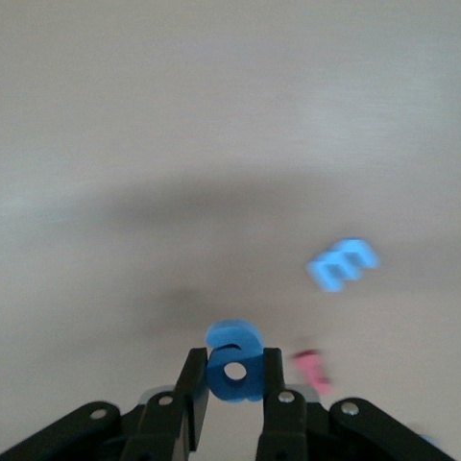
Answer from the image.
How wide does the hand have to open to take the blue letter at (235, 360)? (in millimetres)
Roughly 23 millimetres.

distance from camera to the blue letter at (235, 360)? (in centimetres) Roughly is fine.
15 centimetres, roughly.

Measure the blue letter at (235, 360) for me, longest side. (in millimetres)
That's around 33 millimetres.

